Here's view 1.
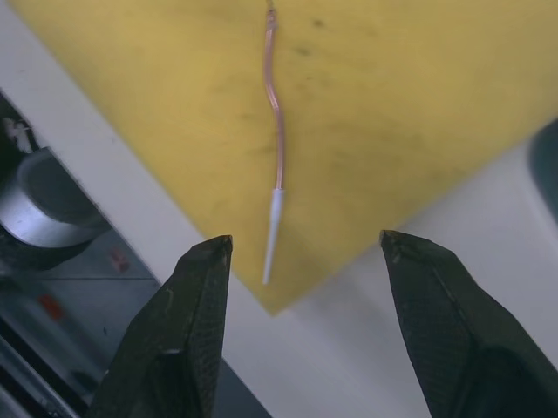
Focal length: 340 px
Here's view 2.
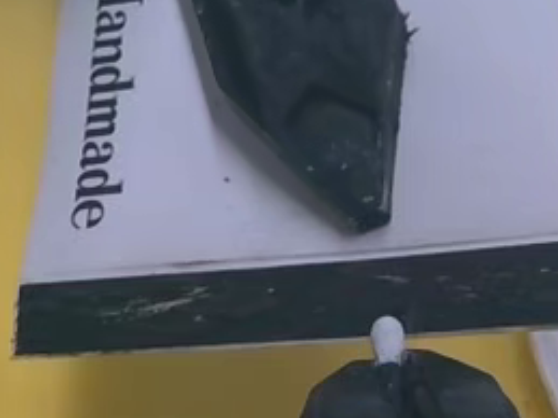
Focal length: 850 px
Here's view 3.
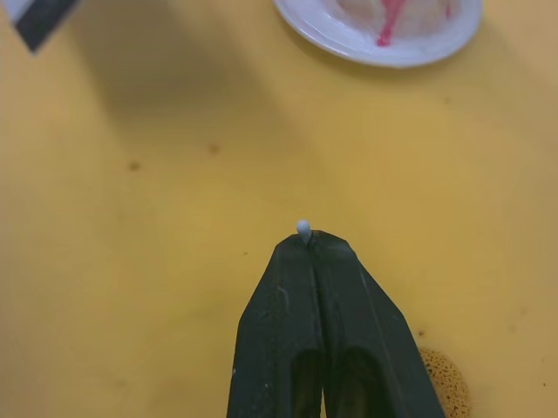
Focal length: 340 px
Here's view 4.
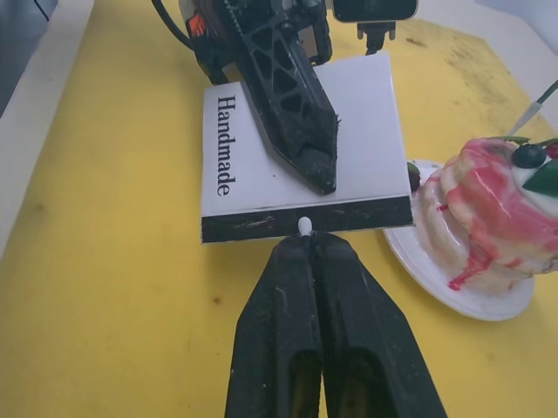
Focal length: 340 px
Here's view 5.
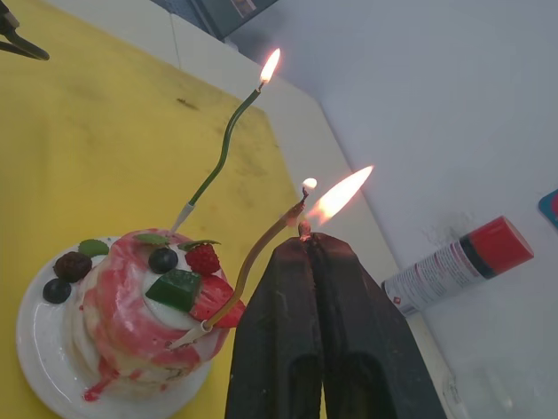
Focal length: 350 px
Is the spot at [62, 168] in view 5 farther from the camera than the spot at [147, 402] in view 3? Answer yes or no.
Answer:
yes
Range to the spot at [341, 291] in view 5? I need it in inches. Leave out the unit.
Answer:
2.7
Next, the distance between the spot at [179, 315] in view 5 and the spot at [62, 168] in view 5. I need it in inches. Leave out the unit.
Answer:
7.2
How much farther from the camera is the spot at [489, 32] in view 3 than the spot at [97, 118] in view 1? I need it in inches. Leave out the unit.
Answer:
1.8
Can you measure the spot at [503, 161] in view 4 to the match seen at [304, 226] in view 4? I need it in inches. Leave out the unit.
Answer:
5.2
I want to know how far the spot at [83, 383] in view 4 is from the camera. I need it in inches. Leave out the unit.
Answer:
5.1
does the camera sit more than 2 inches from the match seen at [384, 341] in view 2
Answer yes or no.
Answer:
yes
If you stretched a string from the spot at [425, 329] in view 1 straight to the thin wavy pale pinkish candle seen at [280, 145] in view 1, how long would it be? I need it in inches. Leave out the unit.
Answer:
3.5
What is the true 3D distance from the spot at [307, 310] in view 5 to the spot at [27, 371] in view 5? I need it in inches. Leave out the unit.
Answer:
8.0
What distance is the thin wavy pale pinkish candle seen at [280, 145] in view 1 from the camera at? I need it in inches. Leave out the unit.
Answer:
5.5
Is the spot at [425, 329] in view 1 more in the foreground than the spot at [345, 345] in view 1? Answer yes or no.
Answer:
yes
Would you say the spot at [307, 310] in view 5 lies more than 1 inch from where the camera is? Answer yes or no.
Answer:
yes
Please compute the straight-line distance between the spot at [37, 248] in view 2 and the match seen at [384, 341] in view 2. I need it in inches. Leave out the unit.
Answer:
2.1
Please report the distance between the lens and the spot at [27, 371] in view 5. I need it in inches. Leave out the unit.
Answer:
7.5
